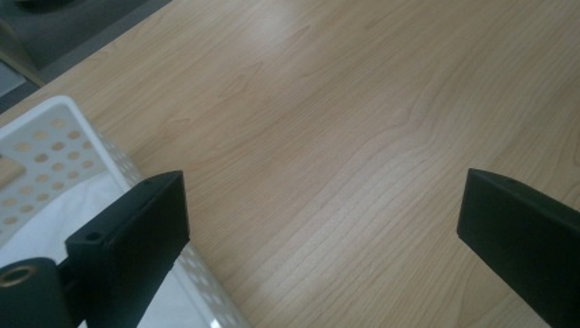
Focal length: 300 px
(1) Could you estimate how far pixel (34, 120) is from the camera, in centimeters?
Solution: 21.8 centimeters
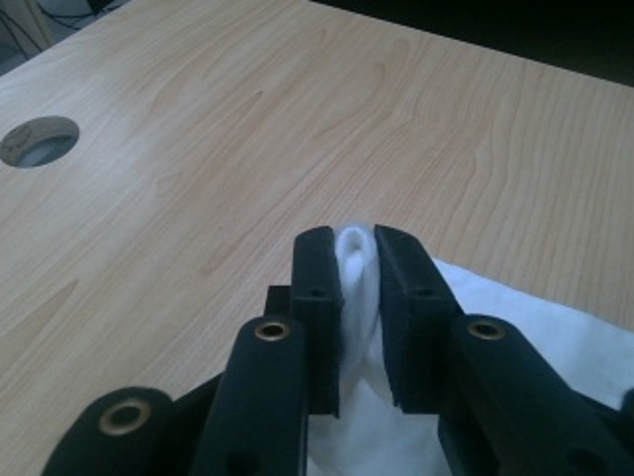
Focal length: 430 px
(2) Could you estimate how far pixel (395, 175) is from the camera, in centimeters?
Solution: 25.7 centimeters
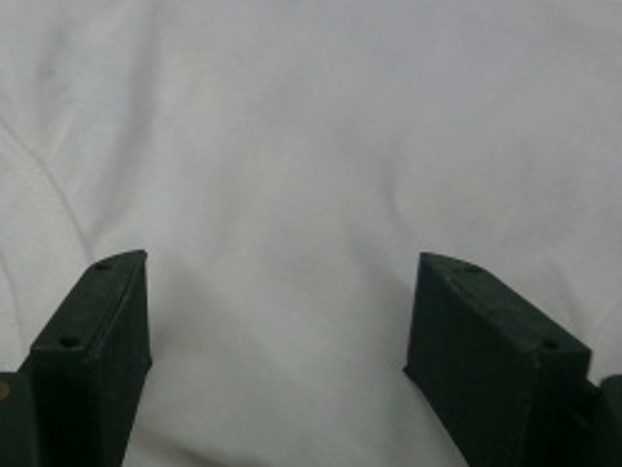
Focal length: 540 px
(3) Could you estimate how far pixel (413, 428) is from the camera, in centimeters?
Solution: 11.1 centimeters
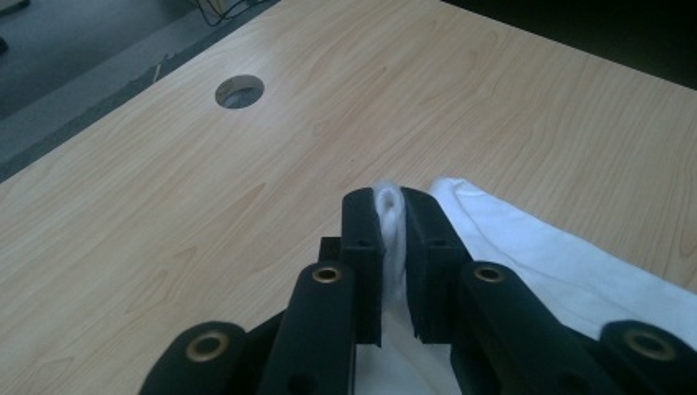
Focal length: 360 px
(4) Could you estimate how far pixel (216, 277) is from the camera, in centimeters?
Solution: 25.2 centimeters
